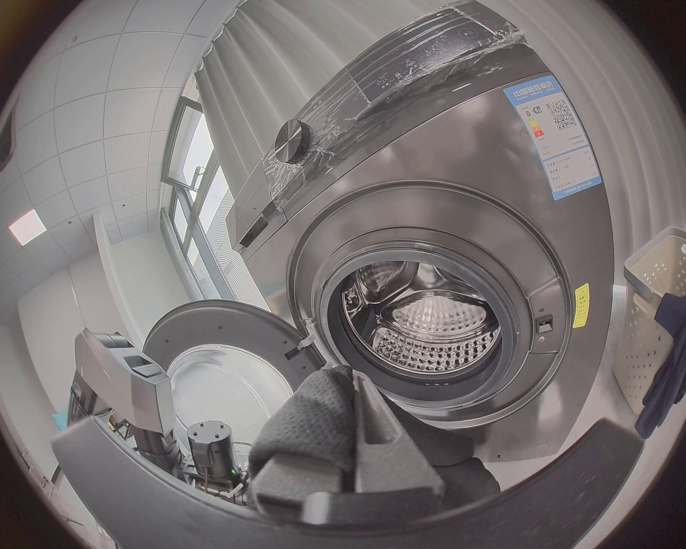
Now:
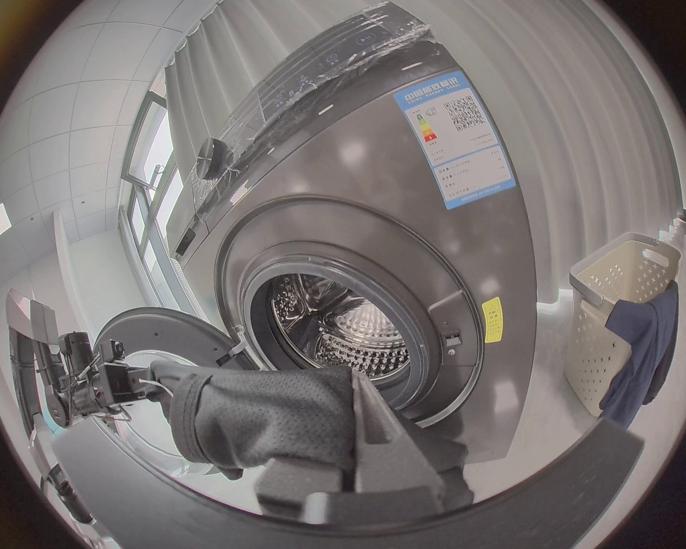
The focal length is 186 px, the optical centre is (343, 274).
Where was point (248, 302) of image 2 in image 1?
[328, 292]
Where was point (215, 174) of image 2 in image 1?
[302, 157]
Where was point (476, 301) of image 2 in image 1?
[570, 287]
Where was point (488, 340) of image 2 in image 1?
[575, 325]
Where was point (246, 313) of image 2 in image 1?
[324, 304]
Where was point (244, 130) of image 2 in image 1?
[338, 111]
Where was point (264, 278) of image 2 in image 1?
[355, 266]
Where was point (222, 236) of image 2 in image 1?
[305, 223]
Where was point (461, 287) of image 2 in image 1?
[559, 273]
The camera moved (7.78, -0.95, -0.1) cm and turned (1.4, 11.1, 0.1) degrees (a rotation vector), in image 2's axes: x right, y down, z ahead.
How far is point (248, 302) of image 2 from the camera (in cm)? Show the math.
Same point in image 1: (328, 292)
Lens distortion: too large to triangulate
Depth: about 28.8 cm
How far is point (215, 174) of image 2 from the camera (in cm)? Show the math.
Same point in image 1: (302, 157)
Lens distortion: too large to triangulate
Depth: about 19.8 cm
